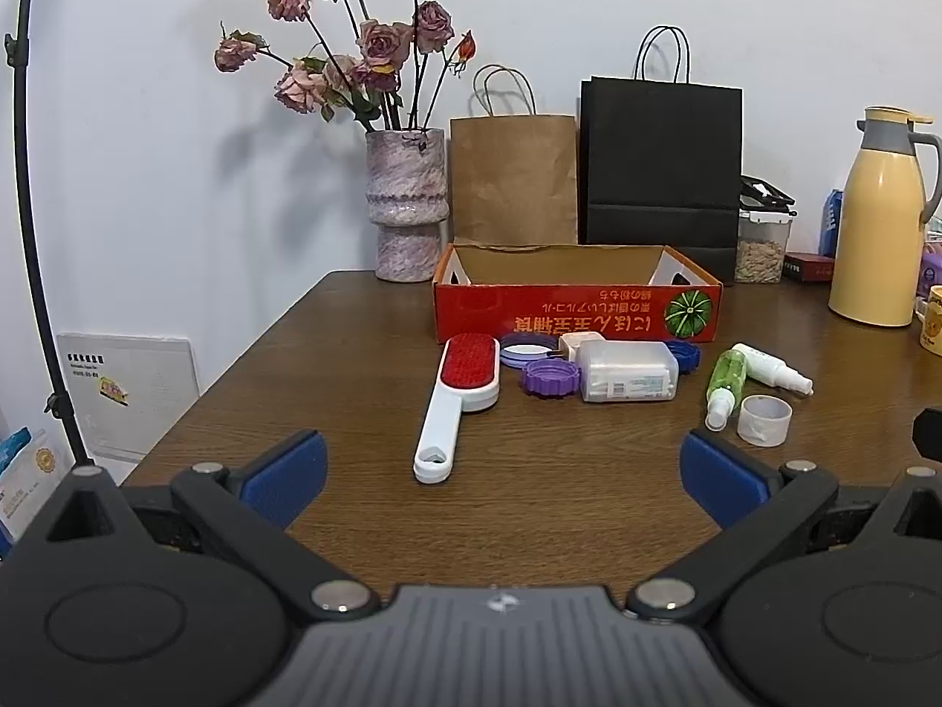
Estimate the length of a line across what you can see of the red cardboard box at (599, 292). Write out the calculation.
Actual size ~ 32.8 cm
Endpoints: (434, 293), (721, 292)
Apparent size = sqrt((721 - 434)**2 + (293 - 292)**2) = 287 px
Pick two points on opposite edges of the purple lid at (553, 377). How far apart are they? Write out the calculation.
Actual size ~ 5.2 cm
Endpoints: (521, 377), (579, 377)
Apparent size = 579 - 521 = 58 px
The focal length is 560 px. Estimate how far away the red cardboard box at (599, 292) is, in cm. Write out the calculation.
Distance = focal length * actual size / apparent size = 560 * 32.8 / 287 = 64.0 cm
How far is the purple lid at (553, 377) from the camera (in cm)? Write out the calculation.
Distance = focal length * actual size / apparent size = 560 * 5.2 / 58 = 50.2 cm
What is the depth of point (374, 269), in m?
0.985
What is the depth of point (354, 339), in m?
0.639
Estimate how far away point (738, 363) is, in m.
0.505
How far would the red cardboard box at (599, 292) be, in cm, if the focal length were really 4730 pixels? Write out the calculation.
Distance = focal length * actual size / apparent size = 4730 * 32.8 / 287 = 540.6 cm
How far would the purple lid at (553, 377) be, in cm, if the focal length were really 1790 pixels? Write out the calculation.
Distance = focal length * actual size / apparent size = 1790 * 5.2 / 58 = 160.5 cm
